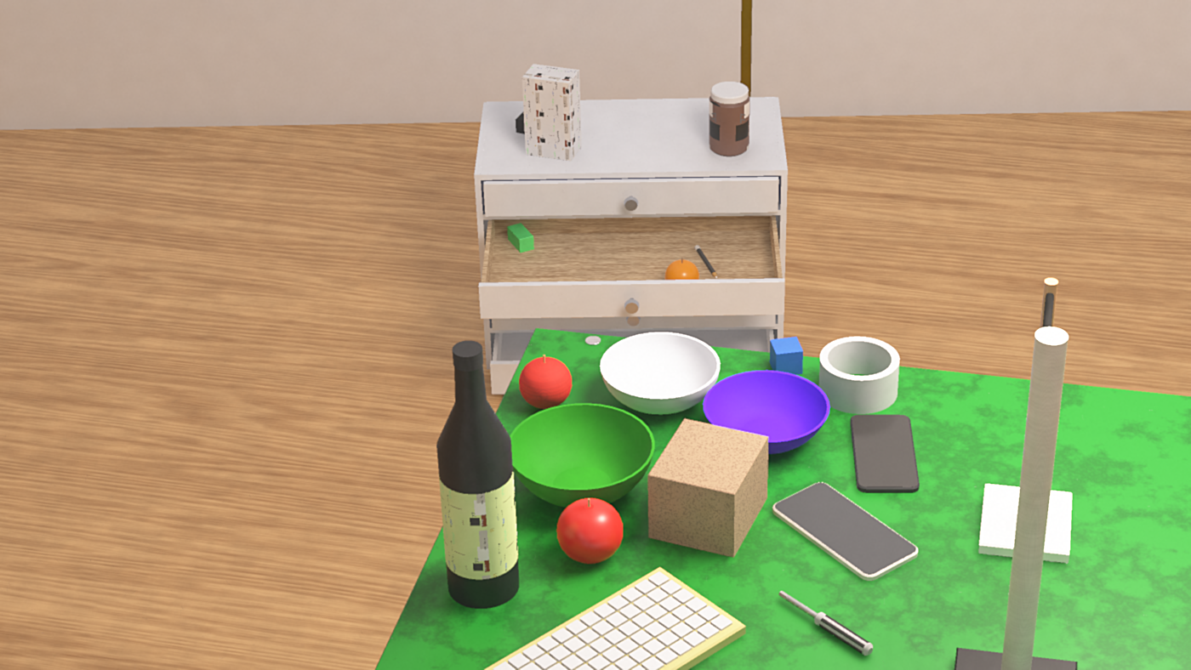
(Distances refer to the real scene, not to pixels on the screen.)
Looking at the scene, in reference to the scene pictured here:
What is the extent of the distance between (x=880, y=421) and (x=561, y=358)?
1.333ft

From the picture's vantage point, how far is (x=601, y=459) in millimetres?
2446

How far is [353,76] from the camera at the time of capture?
515.1 cm

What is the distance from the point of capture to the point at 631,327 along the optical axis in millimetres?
4226

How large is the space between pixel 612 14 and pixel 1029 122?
1.034 m

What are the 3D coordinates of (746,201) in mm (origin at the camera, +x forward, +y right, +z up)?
(4067, 287, 255)

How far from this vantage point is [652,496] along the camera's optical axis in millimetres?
2300

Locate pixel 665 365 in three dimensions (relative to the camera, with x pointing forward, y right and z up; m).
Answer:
(2.596, 0.085, -0.037)

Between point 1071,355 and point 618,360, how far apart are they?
6.368ft

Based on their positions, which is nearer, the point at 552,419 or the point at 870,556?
the point at 870,556

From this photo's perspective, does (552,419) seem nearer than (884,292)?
Yes

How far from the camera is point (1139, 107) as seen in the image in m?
5.166

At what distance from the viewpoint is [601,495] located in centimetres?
232.7

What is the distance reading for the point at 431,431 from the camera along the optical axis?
4.121 m

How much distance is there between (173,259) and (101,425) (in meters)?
0.630

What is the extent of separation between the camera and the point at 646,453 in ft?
7.879

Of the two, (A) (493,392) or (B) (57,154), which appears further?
(B) (57,154)
